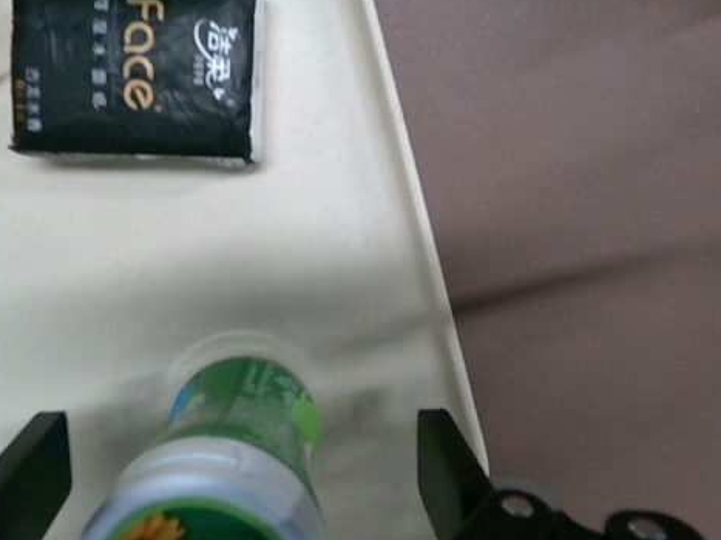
For pointing at the black packet at (136, 67), the required shift in the wrist image is up.
Right now, the green gum at (216, 489) is 3.4 cm from the gripper tips.
The sideways correction needed to align the end effector with the black packet at (136, 67) is 3.3 cm left.
Along the tool axis, the black packet at (136, 67) sits beyond the tool tip by 2.5 cm.
